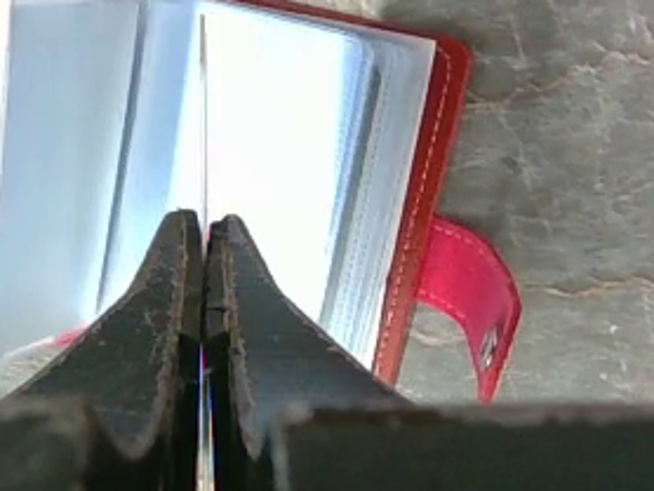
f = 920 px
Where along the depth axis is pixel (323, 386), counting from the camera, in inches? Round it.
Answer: 3
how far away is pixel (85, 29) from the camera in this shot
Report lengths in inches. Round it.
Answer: 7
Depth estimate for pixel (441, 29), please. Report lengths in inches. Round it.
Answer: 8
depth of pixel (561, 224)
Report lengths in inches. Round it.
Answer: 9
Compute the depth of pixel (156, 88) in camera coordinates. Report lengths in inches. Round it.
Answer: 7
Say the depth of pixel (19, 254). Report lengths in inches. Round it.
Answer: 7
